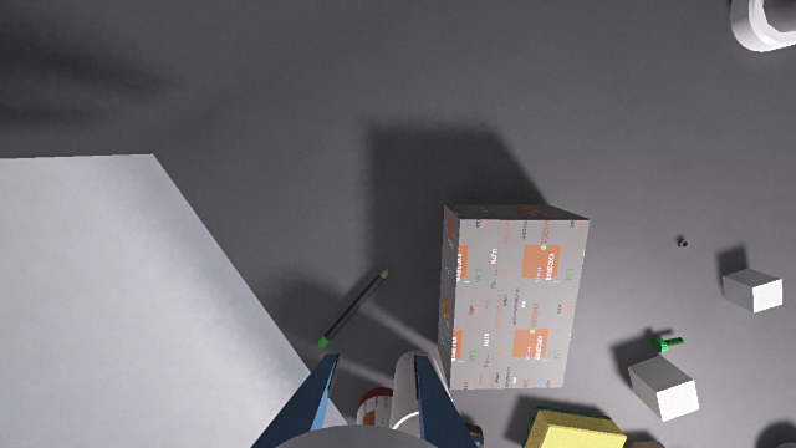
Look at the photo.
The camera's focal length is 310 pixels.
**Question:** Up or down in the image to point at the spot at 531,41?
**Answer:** up

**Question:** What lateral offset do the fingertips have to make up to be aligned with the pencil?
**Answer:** left 4.1 cm

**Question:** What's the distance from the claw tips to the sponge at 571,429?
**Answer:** 38.1 cm

